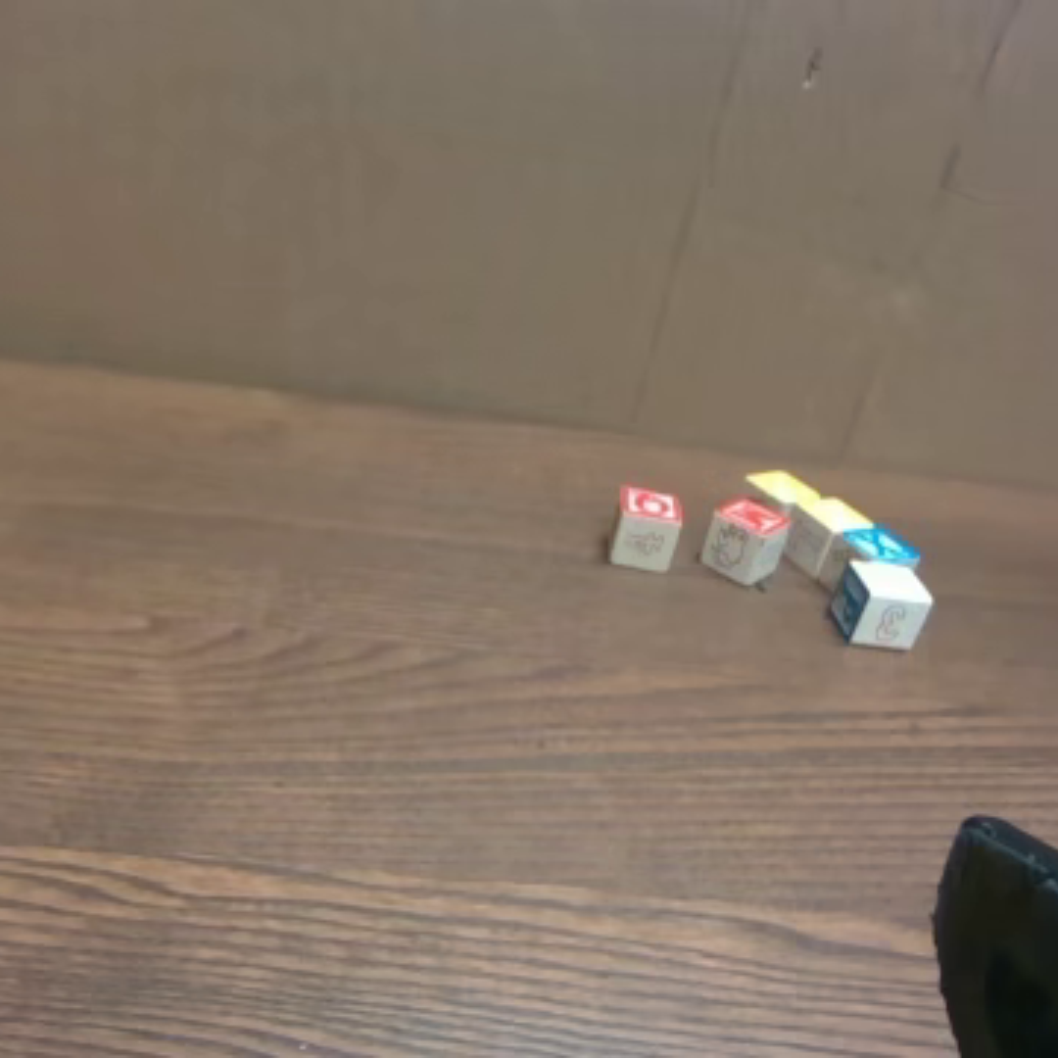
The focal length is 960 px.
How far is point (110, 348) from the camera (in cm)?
61.3
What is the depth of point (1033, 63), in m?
0.521
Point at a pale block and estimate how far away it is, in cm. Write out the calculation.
Location: (880, 601)
Endpoints: (868, 643), (894, 565)
Span in pixels = √((894 − 868)² + (643 − 565)²) = 82 px
Physical span ≈ 3.9 cm
Distance from the camera = focal length × physical span ÷ span in pixels = 960 × 3.9 ÷ 82 = 45.7 cm
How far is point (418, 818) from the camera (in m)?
0.320
